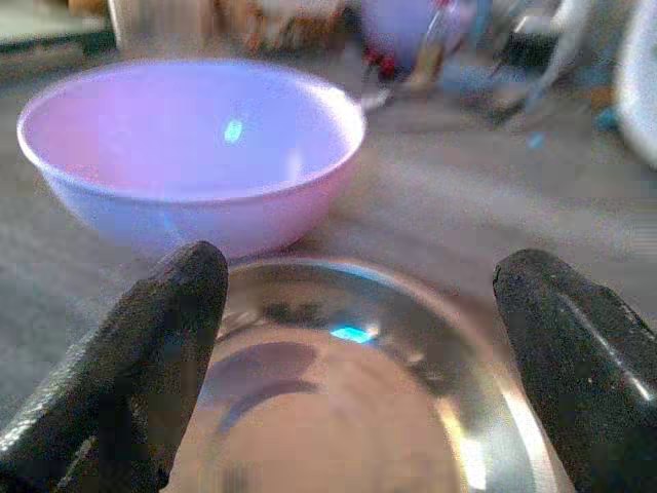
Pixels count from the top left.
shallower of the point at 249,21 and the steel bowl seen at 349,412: the steel bowl seen at 349,412
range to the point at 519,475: 12.0 cm
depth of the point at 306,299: 16.2 cm
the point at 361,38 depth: 44.7 cm
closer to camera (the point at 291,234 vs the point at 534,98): the point at 291,234
